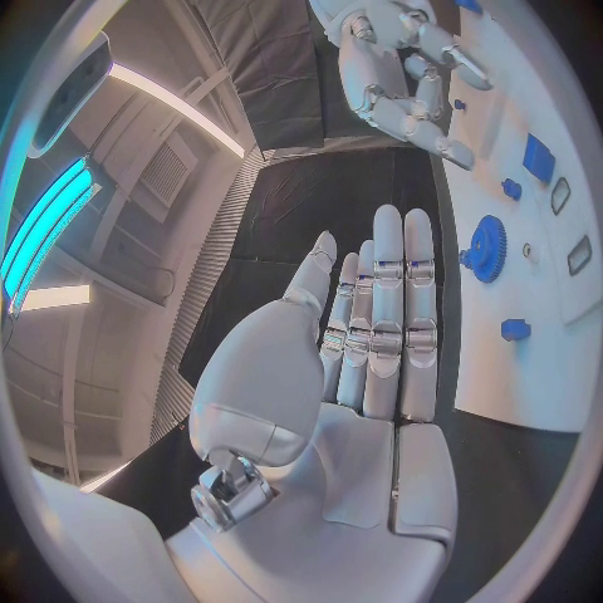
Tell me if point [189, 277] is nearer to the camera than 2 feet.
No.
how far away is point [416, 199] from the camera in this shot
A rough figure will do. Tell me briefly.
Somewhere near 2 feet.
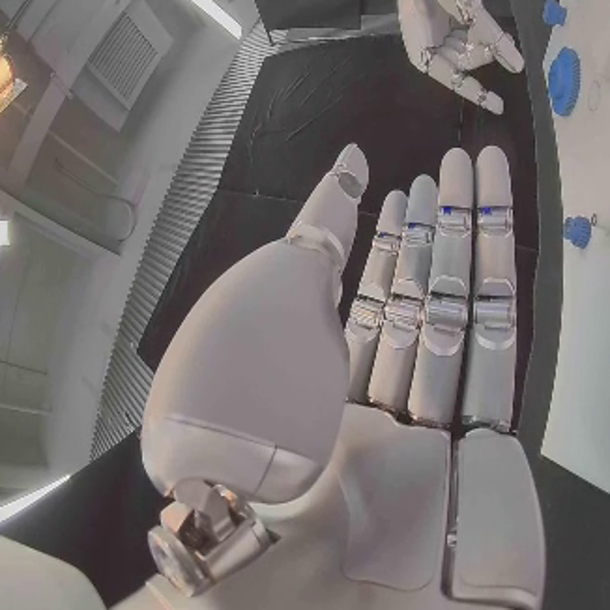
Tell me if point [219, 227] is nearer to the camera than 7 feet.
Yes.
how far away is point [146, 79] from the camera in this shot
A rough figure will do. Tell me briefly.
Somewhere near 5 feet.
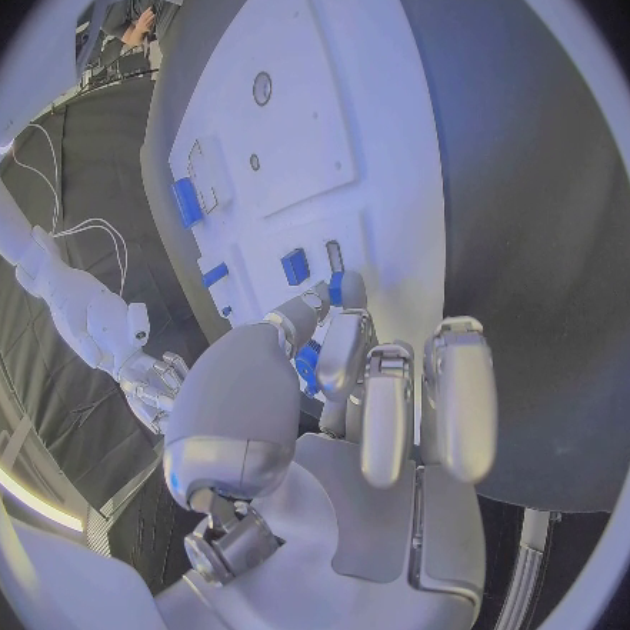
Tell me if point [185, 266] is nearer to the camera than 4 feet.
Yes.
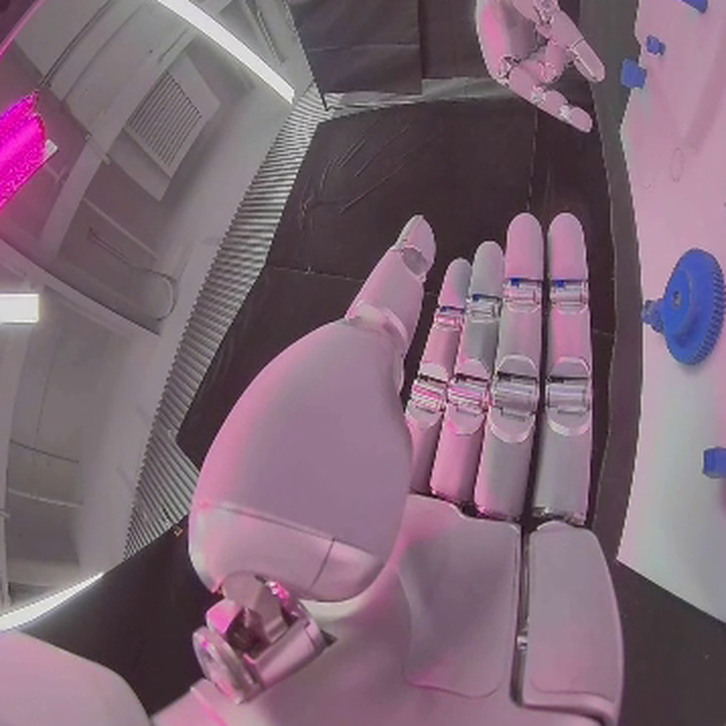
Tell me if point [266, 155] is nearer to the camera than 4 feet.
No.
